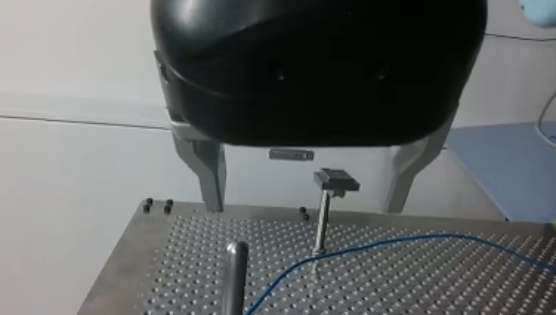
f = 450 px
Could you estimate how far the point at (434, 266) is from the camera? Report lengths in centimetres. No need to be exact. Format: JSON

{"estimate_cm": 57}

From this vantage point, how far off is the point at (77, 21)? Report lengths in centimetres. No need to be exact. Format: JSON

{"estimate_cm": 108}

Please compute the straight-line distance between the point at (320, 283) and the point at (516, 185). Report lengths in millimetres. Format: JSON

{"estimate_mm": 681}

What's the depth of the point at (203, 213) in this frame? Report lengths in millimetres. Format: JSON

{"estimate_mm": 661}

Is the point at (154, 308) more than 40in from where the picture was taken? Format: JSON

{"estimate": false}

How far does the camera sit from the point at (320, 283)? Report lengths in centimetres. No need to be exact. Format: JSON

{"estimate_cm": 50}

